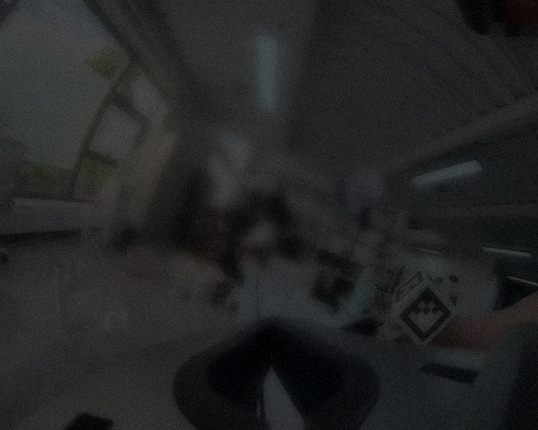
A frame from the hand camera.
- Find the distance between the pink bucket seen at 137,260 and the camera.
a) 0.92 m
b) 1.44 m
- b
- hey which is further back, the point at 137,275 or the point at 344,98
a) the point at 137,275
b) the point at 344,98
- b
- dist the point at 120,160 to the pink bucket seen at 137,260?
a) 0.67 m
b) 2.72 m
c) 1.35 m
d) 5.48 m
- c
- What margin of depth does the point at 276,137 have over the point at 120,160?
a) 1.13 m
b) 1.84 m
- b
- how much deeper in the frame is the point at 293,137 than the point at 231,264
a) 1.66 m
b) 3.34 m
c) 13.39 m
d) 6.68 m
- a
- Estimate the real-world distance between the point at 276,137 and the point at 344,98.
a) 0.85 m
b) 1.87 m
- b
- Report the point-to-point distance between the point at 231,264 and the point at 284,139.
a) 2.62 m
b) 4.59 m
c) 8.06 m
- a
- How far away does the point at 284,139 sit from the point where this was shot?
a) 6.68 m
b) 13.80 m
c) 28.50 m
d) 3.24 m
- d
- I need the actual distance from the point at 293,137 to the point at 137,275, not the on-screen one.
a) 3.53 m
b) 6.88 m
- a
